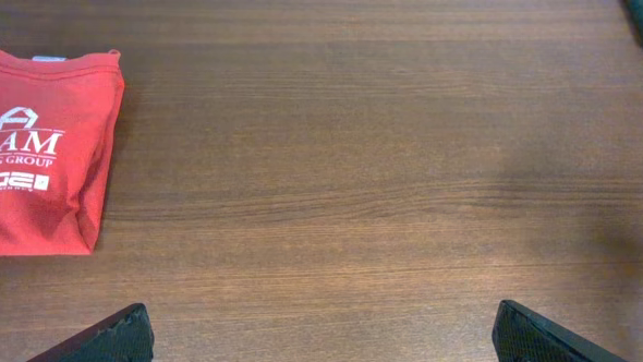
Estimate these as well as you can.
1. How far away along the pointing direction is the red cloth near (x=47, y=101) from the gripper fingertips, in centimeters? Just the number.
31.7
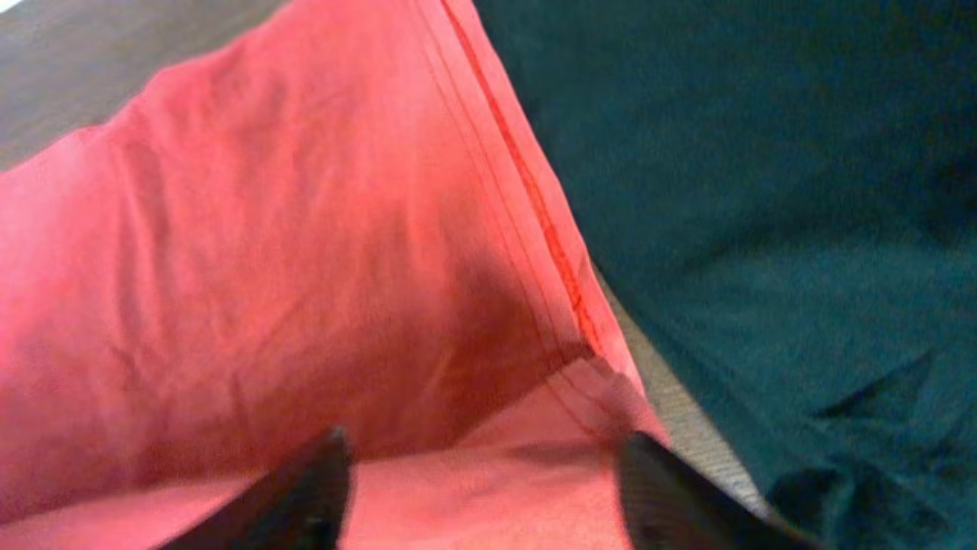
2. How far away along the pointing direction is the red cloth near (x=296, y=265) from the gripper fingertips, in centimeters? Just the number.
12.2
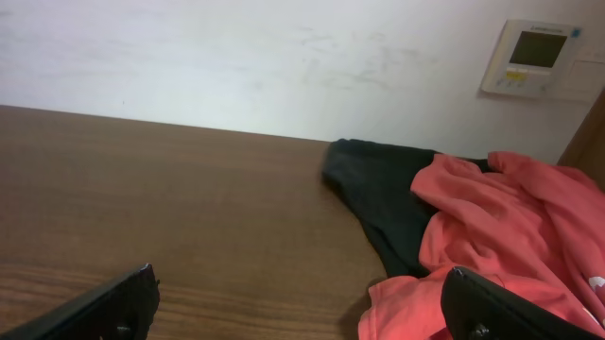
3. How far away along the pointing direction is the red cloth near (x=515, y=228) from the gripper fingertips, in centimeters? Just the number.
21.0
